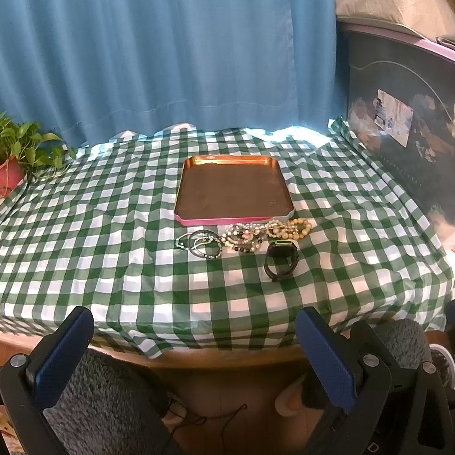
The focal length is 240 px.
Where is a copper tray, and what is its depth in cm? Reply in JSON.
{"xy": [222, 190], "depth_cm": 56.3}
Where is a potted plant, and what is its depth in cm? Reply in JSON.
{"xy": [0, 152], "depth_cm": 56.4}
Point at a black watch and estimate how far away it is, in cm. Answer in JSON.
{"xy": [281, 249], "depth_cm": 40.0}
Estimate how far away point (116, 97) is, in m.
0.697
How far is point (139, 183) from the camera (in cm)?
61.2
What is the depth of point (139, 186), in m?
0.603
